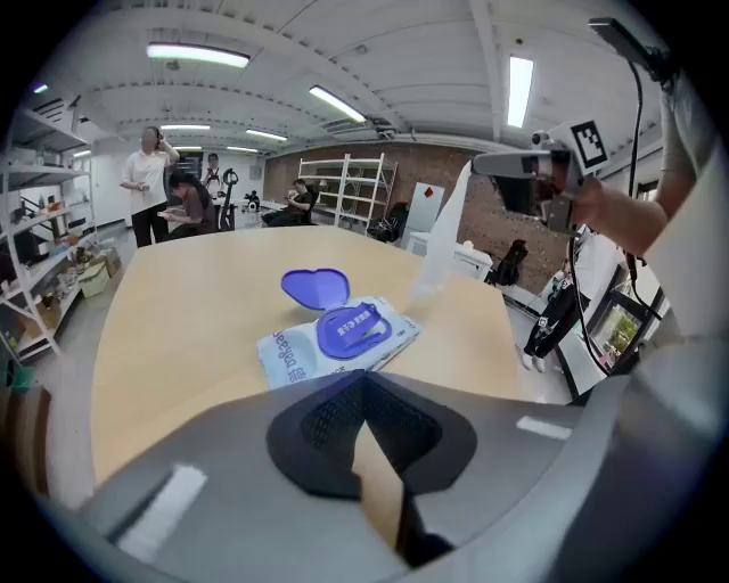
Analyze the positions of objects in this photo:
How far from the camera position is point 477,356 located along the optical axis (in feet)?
0.880

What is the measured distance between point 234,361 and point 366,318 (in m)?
0.183

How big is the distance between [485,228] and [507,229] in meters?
0.416

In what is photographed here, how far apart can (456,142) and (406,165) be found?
1.237 metres

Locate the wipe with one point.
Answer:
[441,246]

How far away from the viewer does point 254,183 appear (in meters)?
5.944

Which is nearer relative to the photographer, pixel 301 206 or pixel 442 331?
pixel 442 331

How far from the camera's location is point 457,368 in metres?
0.239

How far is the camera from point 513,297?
275.5 centimetres

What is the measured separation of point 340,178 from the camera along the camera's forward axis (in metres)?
3.814

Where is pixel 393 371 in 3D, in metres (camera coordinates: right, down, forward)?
(0.043, 0.116, 0.218)

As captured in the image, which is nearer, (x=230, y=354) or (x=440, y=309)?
(x=230, y=354)

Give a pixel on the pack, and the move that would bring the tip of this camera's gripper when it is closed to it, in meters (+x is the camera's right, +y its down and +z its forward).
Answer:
(336, 338), offset (-0.038, 0.007, 0.086)

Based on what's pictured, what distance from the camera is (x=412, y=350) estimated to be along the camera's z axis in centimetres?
26.3

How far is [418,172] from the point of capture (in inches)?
128.77

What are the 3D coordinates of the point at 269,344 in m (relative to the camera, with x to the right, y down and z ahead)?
(-0.114, 0.071, 0.190)

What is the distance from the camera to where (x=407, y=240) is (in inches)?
129.29

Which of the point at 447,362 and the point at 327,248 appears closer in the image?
the point at 447,362

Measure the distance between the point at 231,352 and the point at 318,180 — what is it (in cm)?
563.2
